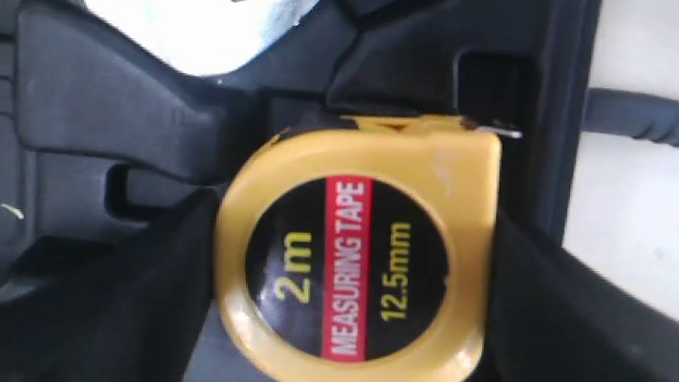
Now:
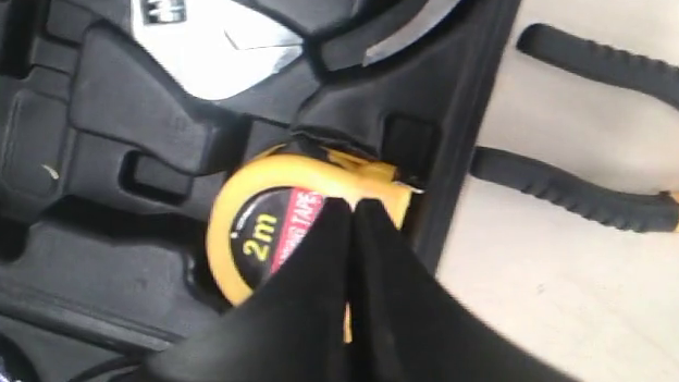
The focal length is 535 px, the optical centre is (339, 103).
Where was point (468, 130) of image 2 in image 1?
[575, 55]
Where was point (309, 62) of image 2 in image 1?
[338, 4]
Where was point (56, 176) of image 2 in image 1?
[20, 216]
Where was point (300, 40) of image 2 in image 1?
out of view
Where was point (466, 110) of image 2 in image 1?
[569, 28]
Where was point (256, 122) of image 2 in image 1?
[275, 98]
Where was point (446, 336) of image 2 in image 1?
on the gripper
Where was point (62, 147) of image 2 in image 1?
[22, 177]
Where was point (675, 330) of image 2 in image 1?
out of view
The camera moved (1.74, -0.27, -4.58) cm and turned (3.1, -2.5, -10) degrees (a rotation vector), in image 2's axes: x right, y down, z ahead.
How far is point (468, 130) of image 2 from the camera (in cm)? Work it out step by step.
In image 1: (575, 55)
Lens distortion: small
With the camera's turn undone = (575, 55) rotated by (-3.1, 2.5, 10) degrees = (605, 128)
Disparity in x = 605 - 468 = 137 px
Pixels from centre = 605 - 339 = 266 px
Depth = (focal length * move right - pixels from centre * move ahead) / disparity = (535 * 1.74 - 266 * (-4.58)) / 137 = (930.9 - (-1218.28)) / 137 = 2149.18 / 137 = 15.7 cm
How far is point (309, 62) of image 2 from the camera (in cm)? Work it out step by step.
In image 1: (338, 4)
Lens distortion: small
With the camera's turn undone = (338, 4) rotated by (-3.1, 2.5, 10) degrees = (376, 37)
Disparity in x = 376 - 309 = 67 px
Pixels from centre = 376 - 339 = 37 px
Depth = (focal length * move right - pixels from centre * move ahead) / disparity = (535 * 1.74 - 37 * (-4.58)) / 67 = (930.9 - (-169.46)) / 67 = 1100.36 / 67 = 16.4 cm
